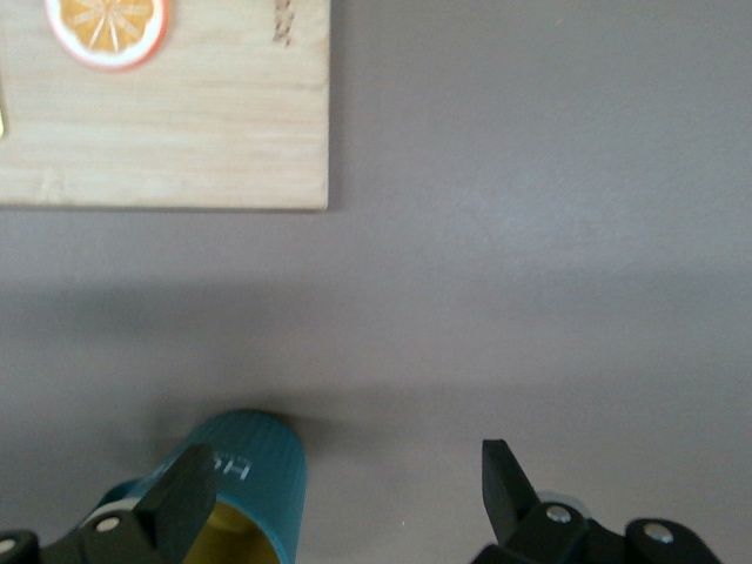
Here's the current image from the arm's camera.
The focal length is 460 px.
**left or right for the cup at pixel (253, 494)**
left

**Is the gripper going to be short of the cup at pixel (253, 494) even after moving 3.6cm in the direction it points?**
nope

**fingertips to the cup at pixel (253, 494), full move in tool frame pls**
left: 4.0cm / down: 2.8cm / forward: 1.7cm

